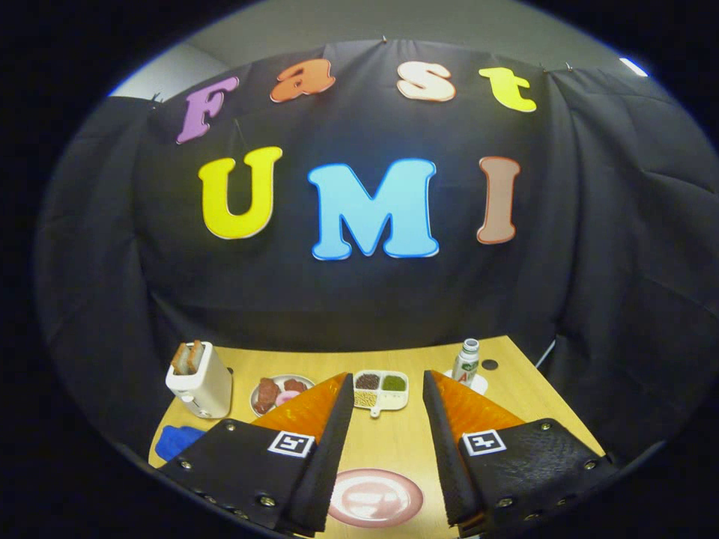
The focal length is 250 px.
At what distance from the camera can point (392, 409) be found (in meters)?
0.507

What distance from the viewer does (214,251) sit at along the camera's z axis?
27.67 inches

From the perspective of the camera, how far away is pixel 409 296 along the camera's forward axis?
740 millimetres

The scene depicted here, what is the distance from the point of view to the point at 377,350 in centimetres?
79.4

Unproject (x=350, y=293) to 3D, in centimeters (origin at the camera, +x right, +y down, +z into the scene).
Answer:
(-2.9, 8.4, 73.8)

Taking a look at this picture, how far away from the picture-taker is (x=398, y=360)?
72.6 cm

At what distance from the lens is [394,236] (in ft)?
2.254

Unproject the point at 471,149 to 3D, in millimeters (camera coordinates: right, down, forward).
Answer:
(322, -426, 605)

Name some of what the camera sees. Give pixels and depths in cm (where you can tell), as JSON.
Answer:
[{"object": "blue cloth", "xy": [177, 439]}, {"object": "white toaster", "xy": [201, 379], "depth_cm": 41.8}, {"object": "small bottle", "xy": [466, 361], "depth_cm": 49.9}, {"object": "round dish", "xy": [277, 394], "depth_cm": 54.6}, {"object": "pinkish plate", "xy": [375, 498]}, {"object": "wooden tabletop", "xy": [395, 442], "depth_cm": 40.9}]

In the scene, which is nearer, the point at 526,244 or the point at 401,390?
the point at 401,390

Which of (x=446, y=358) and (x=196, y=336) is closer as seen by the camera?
(x=446, y=358)

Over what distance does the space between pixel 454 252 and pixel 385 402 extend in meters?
0.527

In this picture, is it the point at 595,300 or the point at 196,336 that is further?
the point at 196,336

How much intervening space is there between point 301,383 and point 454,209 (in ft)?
2.341

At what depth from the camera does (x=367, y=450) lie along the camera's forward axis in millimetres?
389

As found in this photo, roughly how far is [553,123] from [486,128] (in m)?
0.344

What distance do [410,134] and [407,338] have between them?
743 millimetres

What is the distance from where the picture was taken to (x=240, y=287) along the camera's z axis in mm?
736
